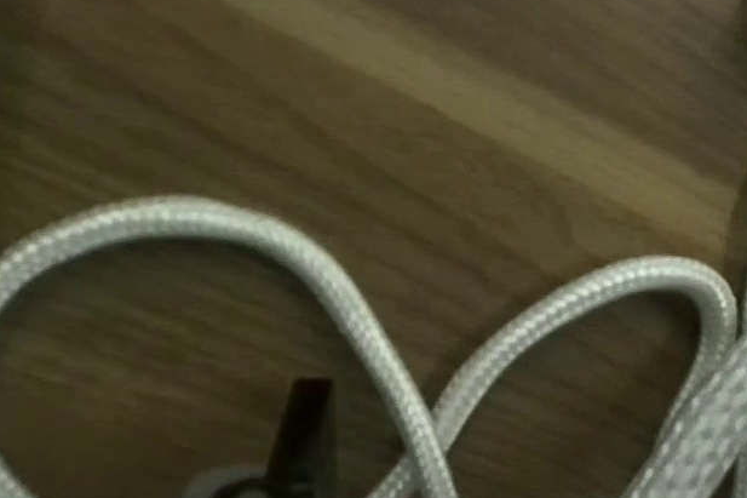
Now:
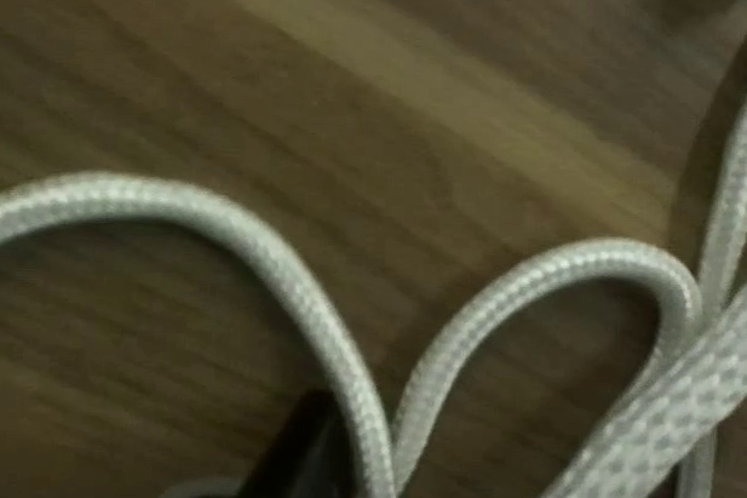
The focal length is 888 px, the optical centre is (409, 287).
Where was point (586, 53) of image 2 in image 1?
[683, 102]
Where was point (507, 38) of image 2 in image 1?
[617, 95]
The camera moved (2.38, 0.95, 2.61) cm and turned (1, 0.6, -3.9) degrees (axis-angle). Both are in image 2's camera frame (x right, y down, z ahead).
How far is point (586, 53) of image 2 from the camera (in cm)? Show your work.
Same point in image 1: (683, 102)
Lens distortion: small
Corrected for the turn = (683, 102) rotated by (-1, -0.6, 3.9) degrees = (683, 137)
Shift in x = 683 - 586 = 97 px
Pixels from centre = 683 - 409 = 274 px
Depth = (focal length * move right - pixels from centre * move ahead) / shift = (888 * 2.38 - 274 * 2.61) / 97 = (2113.44 - 715.14) / 97 = 1398.3 / 97 = 14.4 cm
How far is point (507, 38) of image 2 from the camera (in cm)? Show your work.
Same point in image 1: (617, 95)
Lens distortion: small
Corrected for the turn = (617, 95) rotated by (-1, -0.6, 3.9) degrees = (618, 126)
Shift in x = 618 - 507 = 111 px
Pixels from centre = 618 - 409 = 209 px
Depth = (focal length * move right - pixels from centre * move ahead) / shift = (888 * 2.38 - 209 * 2.61) / 111 = (2113.44 - 545.49) / 111 = 1567.95 / 111 = 14.1 cm
